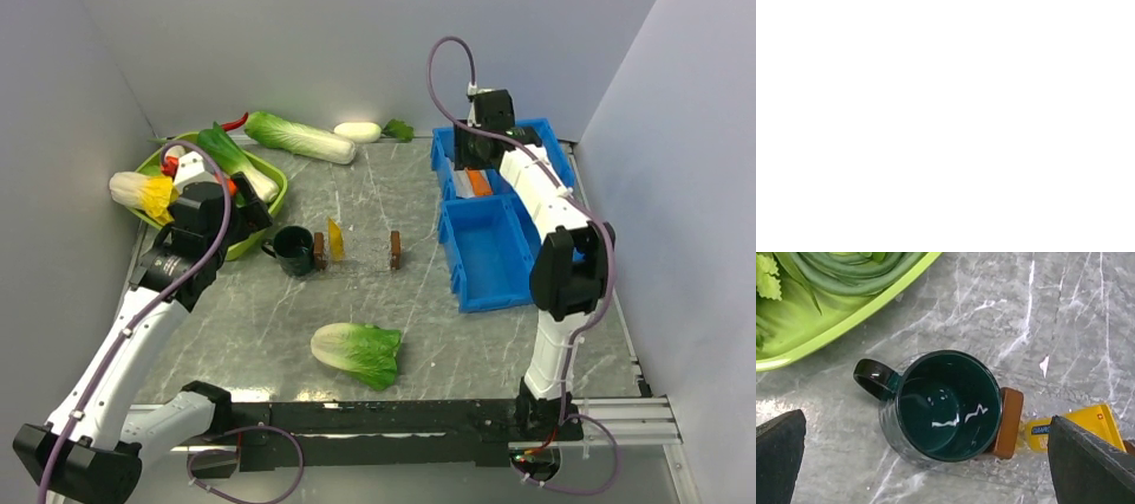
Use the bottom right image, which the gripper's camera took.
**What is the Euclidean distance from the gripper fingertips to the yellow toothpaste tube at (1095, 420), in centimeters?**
19.0 cm.

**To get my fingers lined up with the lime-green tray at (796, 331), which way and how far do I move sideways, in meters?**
Left by 0.129 m.

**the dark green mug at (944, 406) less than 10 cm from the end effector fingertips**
No.

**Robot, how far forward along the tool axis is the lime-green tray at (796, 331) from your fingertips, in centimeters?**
19.3 cm.

